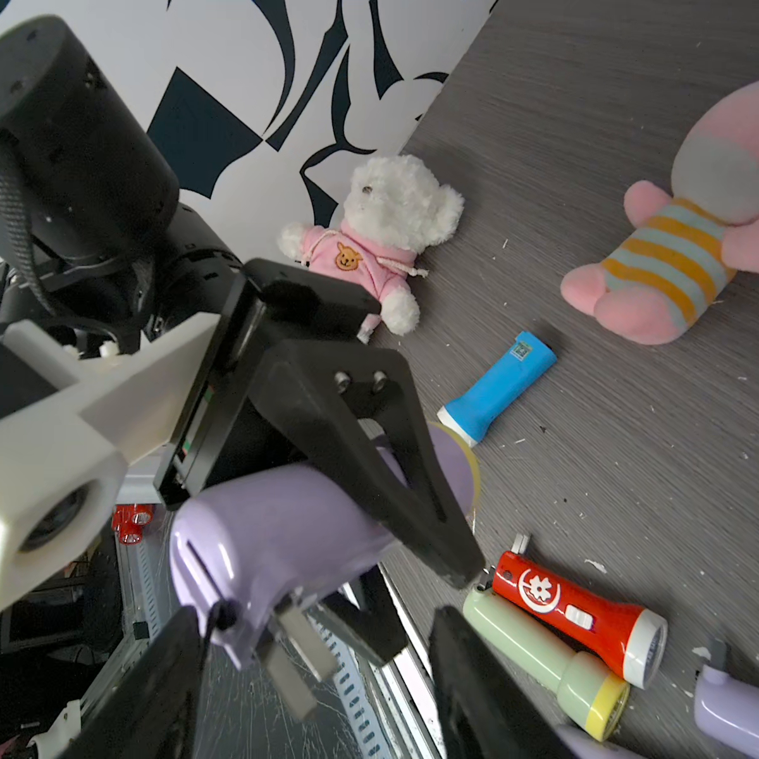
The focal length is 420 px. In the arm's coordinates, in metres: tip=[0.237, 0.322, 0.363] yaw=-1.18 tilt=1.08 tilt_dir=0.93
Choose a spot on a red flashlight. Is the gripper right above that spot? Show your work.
Red flashlight: pixel (623, 630)
Spot straight below the gripper: (641, 592)
Gap right in the image ≈ -0.008 m
Gap up in the image ≈ -0.022 m
Image right, in the arm's axes = (cos(yaw), sin(yaw)) = (cos(-1.18), sin(-1.18)) = (0.381, -0.925)
Image up, in the arm's axes = (-sin(yaw), cos(yaw)) = (0.925, 0.381)
Move = gap right · image right + gap up · image up = -0.008 · (0.381, -0.925) + (-0.022) · (0.925, 0.381) = (-0.023, -0.001) m
Target = tip + move = (0.237, 0.322) + (-0.023, -0.001) = (0.214, 0.321) m
Length of the move = √((-0.023)² + (-0.001)²) = 0.023 m
Lined up (within 0.02 m)? 0.023 ≥ 0.02, so no
